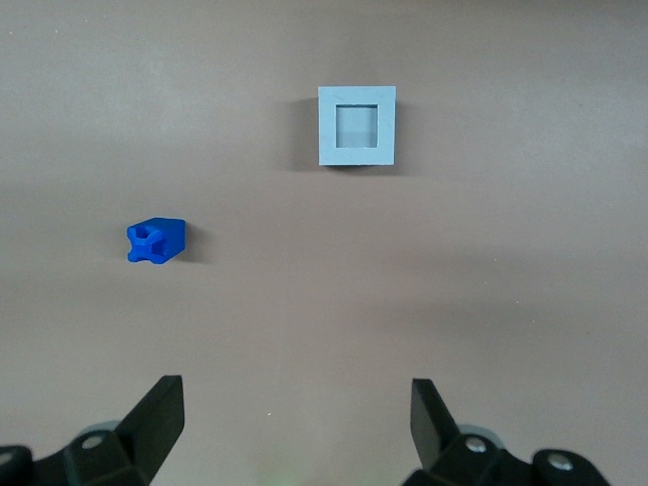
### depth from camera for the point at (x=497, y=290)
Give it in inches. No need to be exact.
23 in

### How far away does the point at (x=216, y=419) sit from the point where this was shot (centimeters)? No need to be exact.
63 cm

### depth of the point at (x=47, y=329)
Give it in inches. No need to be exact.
23 in

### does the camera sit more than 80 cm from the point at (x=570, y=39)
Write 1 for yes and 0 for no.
0

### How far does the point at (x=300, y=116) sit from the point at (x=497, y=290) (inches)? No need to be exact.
15 in

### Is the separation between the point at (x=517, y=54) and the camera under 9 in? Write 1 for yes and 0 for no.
0

